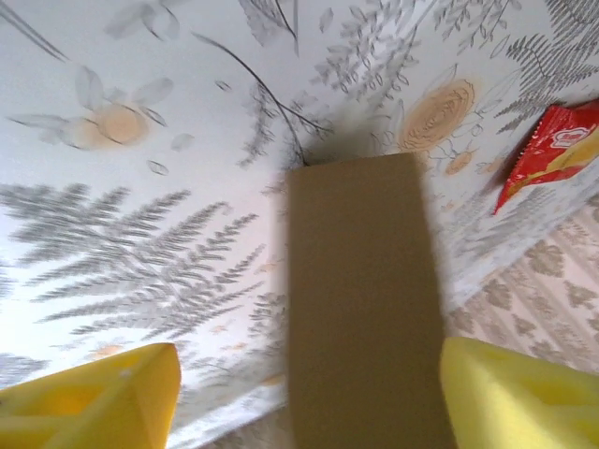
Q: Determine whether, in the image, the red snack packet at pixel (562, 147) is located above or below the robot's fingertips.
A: above
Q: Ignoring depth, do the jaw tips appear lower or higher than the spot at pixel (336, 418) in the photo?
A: higher
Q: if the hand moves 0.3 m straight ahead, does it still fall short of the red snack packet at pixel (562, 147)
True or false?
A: false
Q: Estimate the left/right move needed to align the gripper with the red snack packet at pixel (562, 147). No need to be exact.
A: right: 0.16 m
